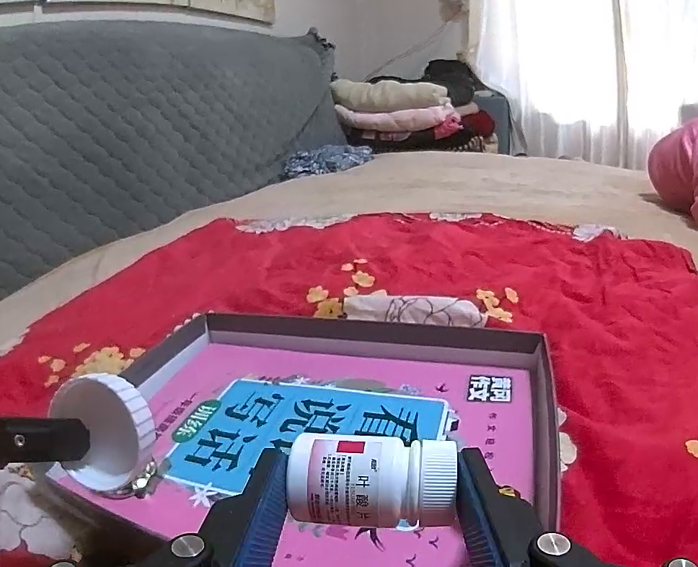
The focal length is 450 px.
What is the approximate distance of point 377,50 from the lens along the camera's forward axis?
8.710 feet

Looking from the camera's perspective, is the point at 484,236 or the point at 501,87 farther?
the point at 501,87

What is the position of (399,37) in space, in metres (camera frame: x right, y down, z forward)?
(0.300, -1.632, 2.608)

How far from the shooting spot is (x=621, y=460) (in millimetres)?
210

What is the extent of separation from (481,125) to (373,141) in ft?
2.432

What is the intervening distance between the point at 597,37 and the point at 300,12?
66.67 inches

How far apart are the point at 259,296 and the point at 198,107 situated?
92.0 cm

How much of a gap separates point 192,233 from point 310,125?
1079 mm

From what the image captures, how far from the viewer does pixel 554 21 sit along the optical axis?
215.2 cm

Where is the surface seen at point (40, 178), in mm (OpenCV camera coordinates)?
(-622, -234, 727)

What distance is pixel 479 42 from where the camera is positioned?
2.415 meters

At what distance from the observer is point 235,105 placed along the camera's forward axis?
1.307 meters

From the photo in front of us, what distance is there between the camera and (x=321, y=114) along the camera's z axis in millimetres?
1783

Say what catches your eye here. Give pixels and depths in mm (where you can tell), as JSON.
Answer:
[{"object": "bed", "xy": [455, 188]}, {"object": "red flowered blanket", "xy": [634, 311], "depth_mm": 383}, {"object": "pill bottle", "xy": [369, 480], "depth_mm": 106}]

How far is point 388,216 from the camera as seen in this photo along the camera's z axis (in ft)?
2.478

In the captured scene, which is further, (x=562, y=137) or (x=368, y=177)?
(x=562, y=137)

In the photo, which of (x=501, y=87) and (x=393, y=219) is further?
(x=501, y=87)

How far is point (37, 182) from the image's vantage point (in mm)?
722
